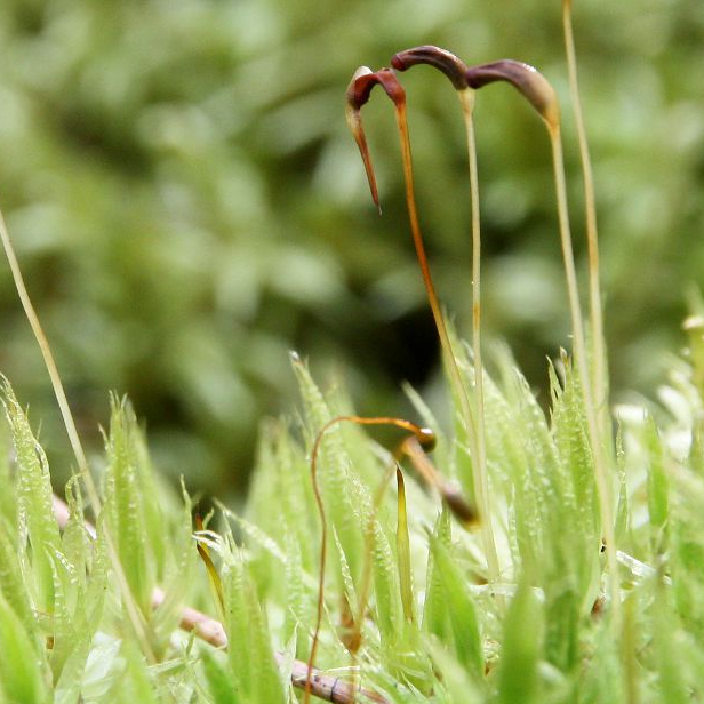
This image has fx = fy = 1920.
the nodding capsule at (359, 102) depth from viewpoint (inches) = 3.1
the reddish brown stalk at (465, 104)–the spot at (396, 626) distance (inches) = 0.9
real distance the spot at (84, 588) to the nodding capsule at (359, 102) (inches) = 0.9
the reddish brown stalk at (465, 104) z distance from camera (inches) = 3.1
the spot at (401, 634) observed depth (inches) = 3.1
